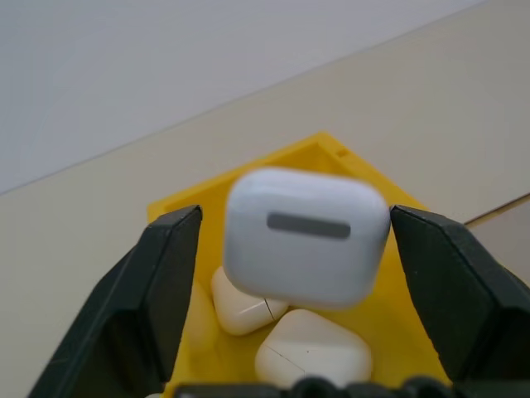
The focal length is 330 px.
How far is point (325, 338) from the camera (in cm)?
15.5
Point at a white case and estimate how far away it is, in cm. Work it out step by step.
Position in the image: (307, 235)
Endpoints: (225, 228), (383, 249)
Apparent size = sqrt((383 - 225)**2 + (249 - 228)**2) = 159 px
Actual size ~ 4.6 cm
Distance from the camera = focal length * actual size / apparent size = 330 * 4.6 / 159 = 9.5 cm
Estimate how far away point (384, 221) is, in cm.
9.0
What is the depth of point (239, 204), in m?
0.092
